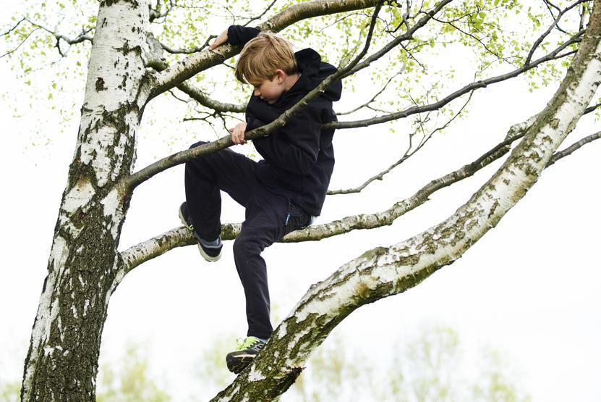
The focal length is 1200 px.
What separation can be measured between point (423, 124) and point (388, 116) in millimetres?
5163

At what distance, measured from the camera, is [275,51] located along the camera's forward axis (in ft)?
21.2

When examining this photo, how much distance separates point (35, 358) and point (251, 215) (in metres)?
1.38

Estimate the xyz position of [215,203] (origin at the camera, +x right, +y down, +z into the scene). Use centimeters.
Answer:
(-52, 1, 734)

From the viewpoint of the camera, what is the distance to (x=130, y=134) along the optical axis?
7.35 metres

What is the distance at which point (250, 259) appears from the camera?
19.7 ft

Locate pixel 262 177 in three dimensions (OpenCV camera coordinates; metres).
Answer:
(-0.21, -0.13, 6.73)

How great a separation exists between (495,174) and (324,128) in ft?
5.11

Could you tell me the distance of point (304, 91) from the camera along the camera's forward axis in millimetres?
6488

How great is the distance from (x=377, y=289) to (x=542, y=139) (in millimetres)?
999

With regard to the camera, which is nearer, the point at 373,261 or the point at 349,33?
the point at 373,261

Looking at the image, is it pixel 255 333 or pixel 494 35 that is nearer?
pixel 255 333

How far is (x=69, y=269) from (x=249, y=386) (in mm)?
1971

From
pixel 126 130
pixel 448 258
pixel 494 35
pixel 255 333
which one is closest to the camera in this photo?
pixel 448 258

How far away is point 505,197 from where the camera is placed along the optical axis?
4902 millimetres

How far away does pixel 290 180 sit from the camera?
6625mm

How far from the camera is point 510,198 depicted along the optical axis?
492 centimetres

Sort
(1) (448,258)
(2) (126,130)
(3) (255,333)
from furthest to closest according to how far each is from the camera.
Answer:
(2) (126,130) → (3) (255,333) → (1) (448,258)

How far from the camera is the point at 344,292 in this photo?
185 inches

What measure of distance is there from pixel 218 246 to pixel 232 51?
51.2 inches

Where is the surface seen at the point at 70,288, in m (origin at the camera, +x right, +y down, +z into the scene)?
(-1.25, 0.47, 6.53)

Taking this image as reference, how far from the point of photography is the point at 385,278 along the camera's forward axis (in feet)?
15.3
